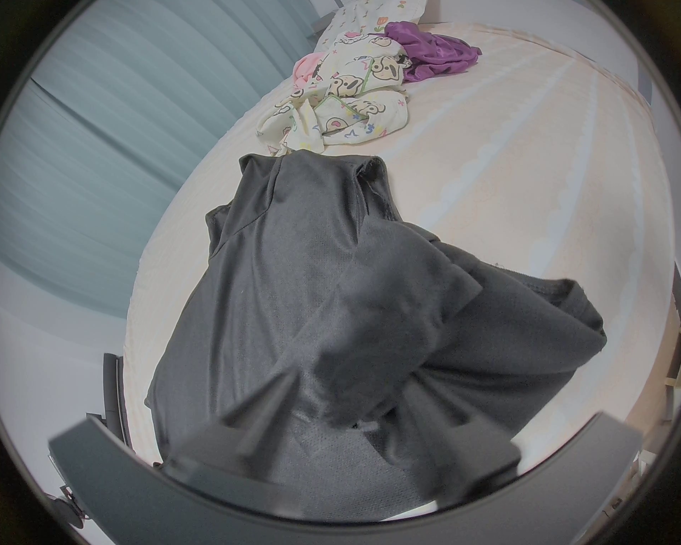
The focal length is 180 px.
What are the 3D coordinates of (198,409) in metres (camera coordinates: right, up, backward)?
(-0.169, -0.162, -0.152)

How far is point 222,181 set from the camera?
364 millimetres

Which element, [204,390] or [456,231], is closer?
[456,231]

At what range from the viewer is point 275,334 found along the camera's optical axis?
0.142 m

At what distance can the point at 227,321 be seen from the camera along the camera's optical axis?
17.4 cm

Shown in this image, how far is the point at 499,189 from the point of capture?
10.3 cm

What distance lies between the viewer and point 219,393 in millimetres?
147

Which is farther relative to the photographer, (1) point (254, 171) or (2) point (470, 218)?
(1) point (254, 171)

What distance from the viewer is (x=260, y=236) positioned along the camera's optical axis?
0.639ft

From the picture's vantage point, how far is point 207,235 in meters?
0.283

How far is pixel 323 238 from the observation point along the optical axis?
0.150 meters

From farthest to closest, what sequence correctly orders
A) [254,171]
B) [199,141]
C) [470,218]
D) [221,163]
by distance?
[199,141] > [221,163] > [254,171] > [470,218]

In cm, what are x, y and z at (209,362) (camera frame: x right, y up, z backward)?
(-14.1, -9.7, -16.1)

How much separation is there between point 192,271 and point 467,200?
386 mm

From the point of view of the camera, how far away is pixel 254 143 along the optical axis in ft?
1.194

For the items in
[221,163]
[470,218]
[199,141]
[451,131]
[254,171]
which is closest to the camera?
[470,218]

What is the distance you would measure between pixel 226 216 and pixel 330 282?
21.1cm

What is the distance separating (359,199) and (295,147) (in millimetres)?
145

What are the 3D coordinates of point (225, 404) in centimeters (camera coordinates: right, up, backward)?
(-11.3, -13.0, -13.9)

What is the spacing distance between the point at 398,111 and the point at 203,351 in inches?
13.52

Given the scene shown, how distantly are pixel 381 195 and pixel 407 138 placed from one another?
0.293ft

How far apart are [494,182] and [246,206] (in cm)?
26.0
